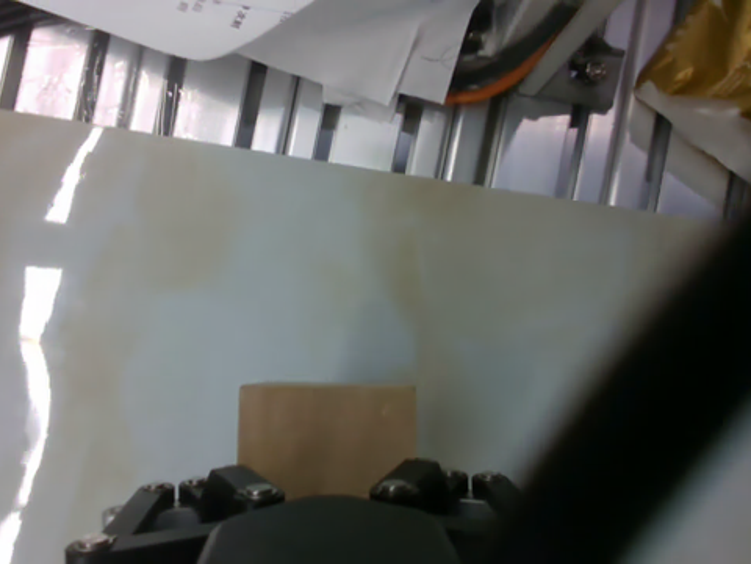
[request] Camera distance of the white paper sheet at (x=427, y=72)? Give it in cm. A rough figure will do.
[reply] about 33 cm
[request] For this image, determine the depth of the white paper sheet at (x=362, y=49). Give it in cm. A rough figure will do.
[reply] about 33 cm
